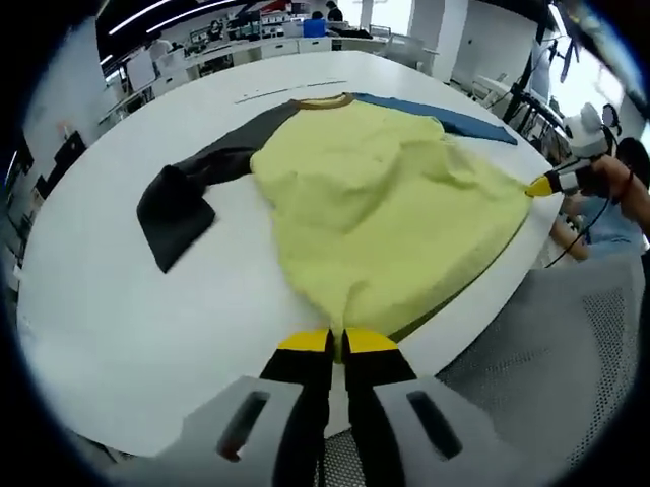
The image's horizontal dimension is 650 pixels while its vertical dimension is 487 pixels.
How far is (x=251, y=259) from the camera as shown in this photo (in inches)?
7.22

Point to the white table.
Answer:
(122,304)

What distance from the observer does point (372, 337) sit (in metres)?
0.099

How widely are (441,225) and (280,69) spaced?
726 millimetres

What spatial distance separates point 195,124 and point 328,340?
1.563 ft

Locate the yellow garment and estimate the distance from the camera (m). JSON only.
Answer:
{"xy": [386, 203], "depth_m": 0.208}

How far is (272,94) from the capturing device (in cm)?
39.7

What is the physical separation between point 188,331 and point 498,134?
2.221 ft

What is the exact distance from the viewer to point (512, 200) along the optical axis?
23.1 centimetres

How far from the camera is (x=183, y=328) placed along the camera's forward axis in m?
0.143

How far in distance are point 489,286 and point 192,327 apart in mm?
284

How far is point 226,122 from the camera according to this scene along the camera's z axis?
327mm

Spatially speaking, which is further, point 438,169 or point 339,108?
point 339,108

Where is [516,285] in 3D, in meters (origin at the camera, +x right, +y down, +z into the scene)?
(0.205, 0.052, 0.173)

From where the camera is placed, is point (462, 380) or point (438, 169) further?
point (438, 169)

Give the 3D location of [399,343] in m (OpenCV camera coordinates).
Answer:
(0.051, 0.081, 0.148)

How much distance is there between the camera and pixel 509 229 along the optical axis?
8.04 inches

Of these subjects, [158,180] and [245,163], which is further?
[245,163]

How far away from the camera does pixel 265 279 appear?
0.571ft
